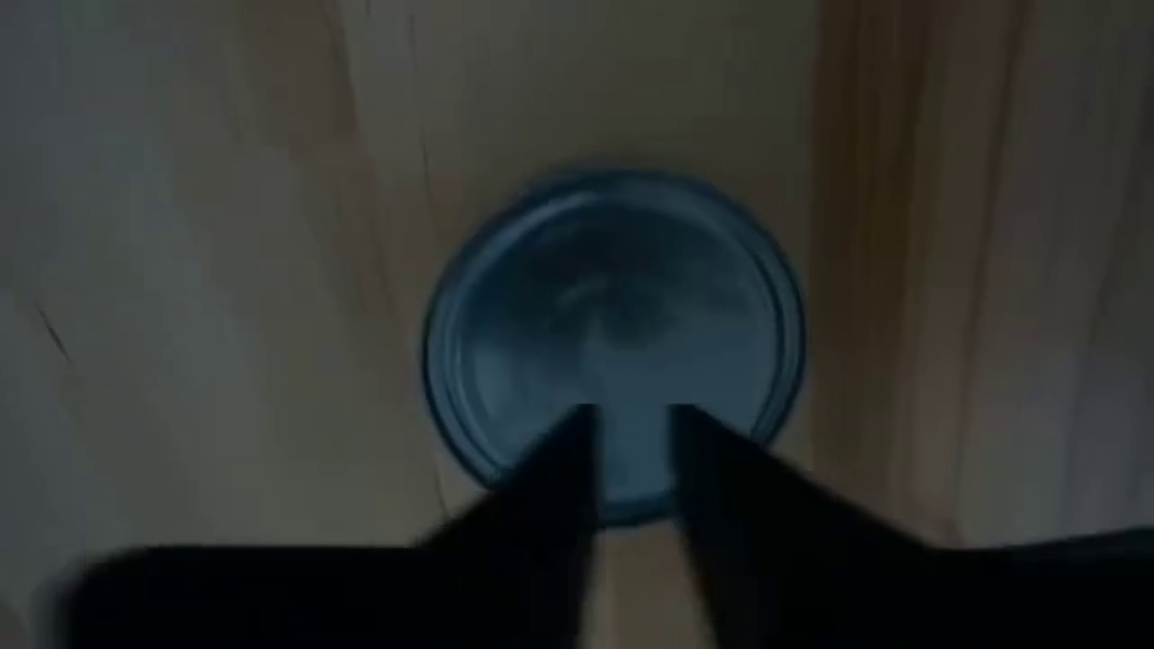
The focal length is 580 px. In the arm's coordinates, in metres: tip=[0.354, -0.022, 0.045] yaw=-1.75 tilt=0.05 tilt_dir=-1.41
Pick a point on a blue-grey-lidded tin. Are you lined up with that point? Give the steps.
Blue-grey-lidded tin: pixel (615, 343)
Spot straight below the gripper: (615, 356)
Offset right in the image ≈ -0.001 m
Offset up in the image ≈ 0.003 m
Image right, in the arm's axes = (cos(yaw), sin(yaw)) = (cos(-1.75), sin(-1.75)) = (-0.178, -0.984)
Image up, in the arm's axes = (-sin(yaw), cos(yaw)) = (0.984, -0.178)
Move = offset right · image right + offset up · image up = -0.001 · (-0.178, -0.984) + 0.003 · (0.984, -0.178) = (0.003, 0.000) m
New position = tip + move = (0.354, -0.022) + (0.003, 0.000) = (0.357, -0.022) m
Distance to move = √(0.003² + 0.000²) = 0.003 m
Lined up (within 0.02 m)? 0.003 < 0.02, so yes
